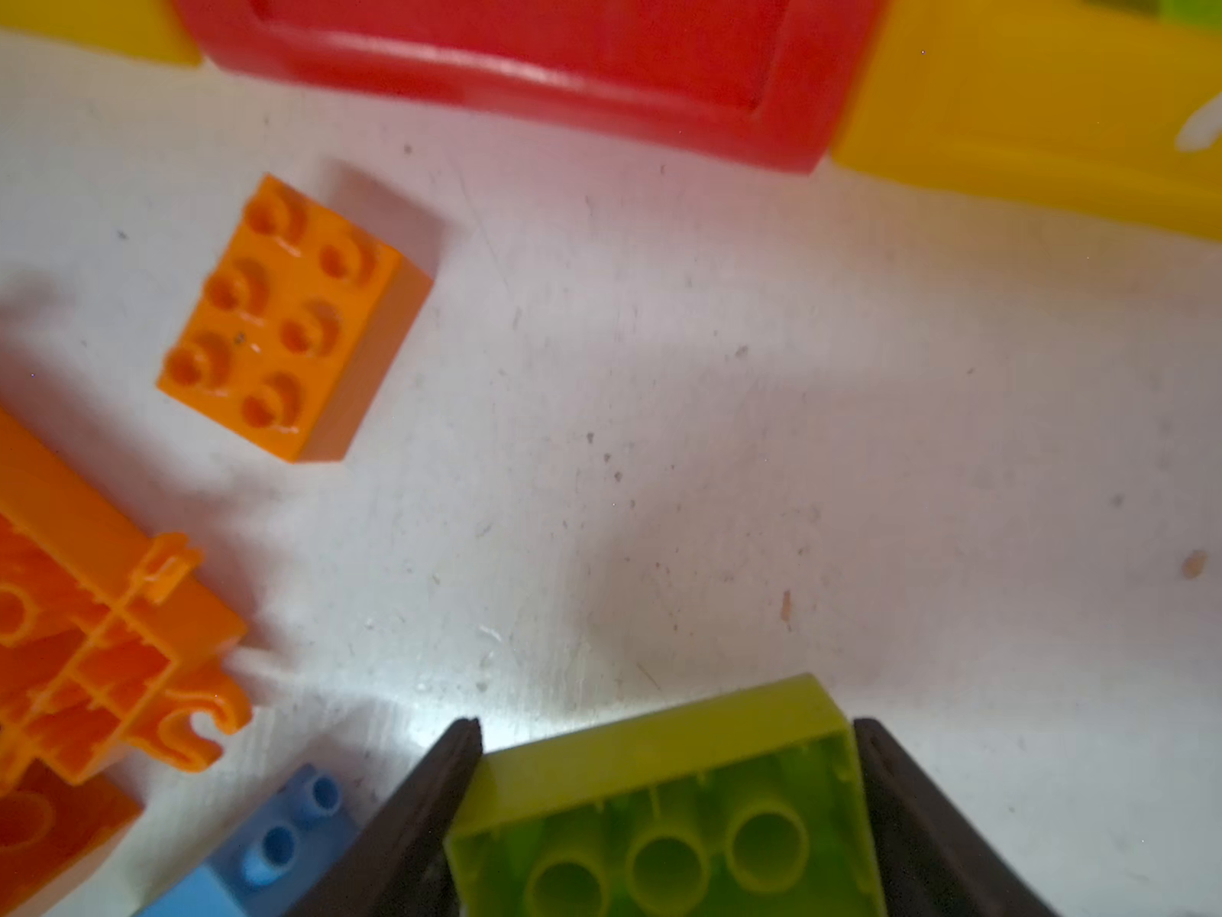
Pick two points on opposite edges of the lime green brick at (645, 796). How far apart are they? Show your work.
Actual size ≈ 6.0 cm
Edge pixels: (466, 796), (864, 796)
Size in pixels = 864 − 466 = 398 px
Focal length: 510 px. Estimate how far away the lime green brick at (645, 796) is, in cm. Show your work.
Depth = focal length × actual size ÷ size in pixels = 510 × 6.0 ÷ 398 = 7.7 cm
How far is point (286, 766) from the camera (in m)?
0.127
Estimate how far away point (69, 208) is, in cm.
12.3
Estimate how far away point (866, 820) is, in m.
0.083
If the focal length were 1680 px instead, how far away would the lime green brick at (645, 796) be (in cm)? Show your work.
Depth = focal length × actual size ÷ size in pixels = 1680 × 6.0 ÷ 398 = 25.3 cm
